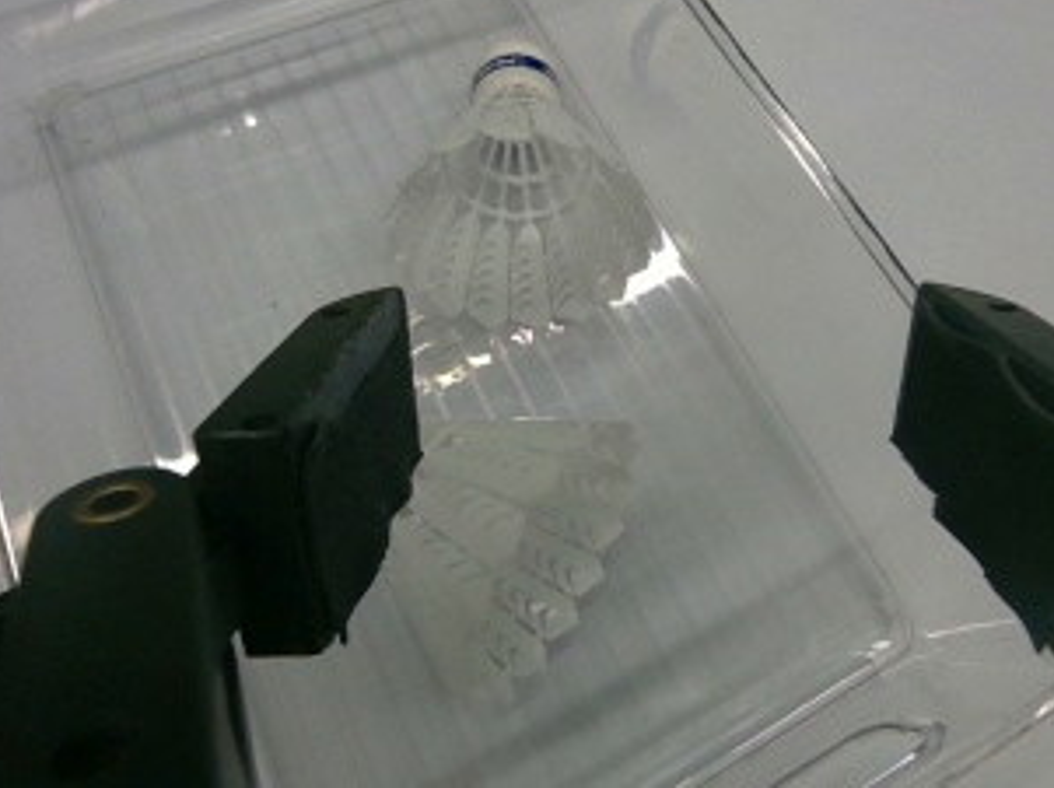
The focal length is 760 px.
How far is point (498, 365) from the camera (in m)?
0.21
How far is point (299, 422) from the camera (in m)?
0.07
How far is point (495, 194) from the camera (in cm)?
21.3
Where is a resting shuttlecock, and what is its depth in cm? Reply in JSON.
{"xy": [527, 236], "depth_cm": 21.9}
